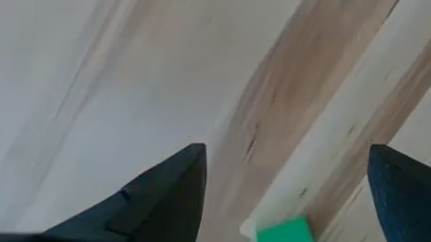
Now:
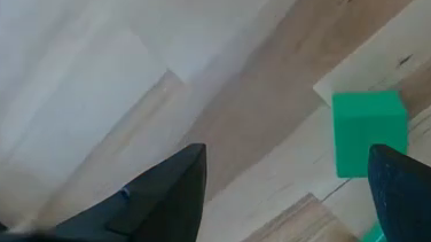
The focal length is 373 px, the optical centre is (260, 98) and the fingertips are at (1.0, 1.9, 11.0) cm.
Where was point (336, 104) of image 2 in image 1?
[259, 240]
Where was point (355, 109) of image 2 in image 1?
out of view
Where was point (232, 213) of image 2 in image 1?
out of view
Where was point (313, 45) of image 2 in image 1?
[232, 196]
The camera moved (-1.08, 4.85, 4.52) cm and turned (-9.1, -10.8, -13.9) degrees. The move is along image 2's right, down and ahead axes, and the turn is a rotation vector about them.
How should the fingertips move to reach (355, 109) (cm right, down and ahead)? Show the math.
Match in image 1: out of view, so can't triangulate
Depth by eye ≈ 16.6 cm
Right of the camera = (x - centre x) × depth / focal length = (355 - 260) × 16.6 / 373 = 4.2 cm
Down from the camera = (y - centre y) × depth / focal length = (109 - 98) × 16.6 / 373 = 0.5 cm
Offset = (right, down, depth) - fingertips = (4.2, 0.5, 16.6) - (1.0, 1.9, 11.0) = (3.2, -1.4, 5.6) cm
Between the fingers? no
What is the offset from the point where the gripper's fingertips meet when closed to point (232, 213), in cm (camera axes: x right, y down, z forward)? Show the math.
Match in image 1: out of view, so can't triangulate
Depth by eye ≈ 22.0 cm
Right of the camera = (x - centre x) × depth / focal length = (232 - 260) × 22.0 / 373 = -1.7 cm
Down from the camera = (y - centre y) × depth / focal length = (213 - 98) × 22.0 / 373 = 6.8 cm
Offset = (right, down, depth) - fingertips = (-1.7, 6.8, 22.0) - (1.0, 1.9, 11.0) = (-2.7, 4.9, 11.0) cm
Between the fingers? no
